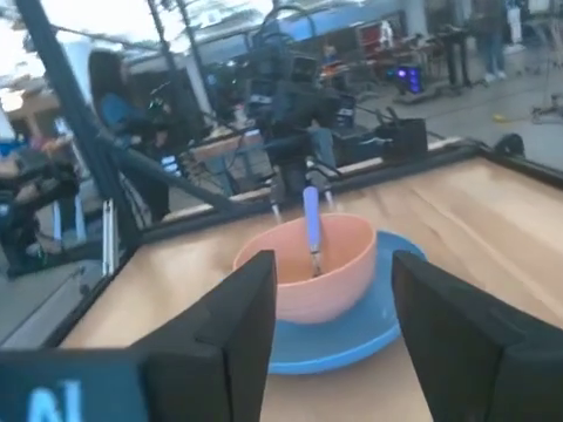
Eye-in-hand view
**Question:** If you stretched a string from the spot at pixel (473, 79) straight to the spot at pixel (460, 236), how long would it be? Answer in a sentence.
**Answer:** Measured in 3D, the distance from the spot at pixel (473, 79) to the spot at pixel (460, 236) is 4.8 m.

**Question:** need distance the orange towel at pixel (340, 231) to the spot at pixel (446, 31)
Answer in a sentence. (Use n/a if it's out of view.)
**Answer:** n/a

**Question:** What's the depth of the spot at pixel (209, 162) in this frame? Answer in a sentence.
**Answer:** In camera coordinates, the spot at pixel (209, 162) has a depth of 2.1 m.

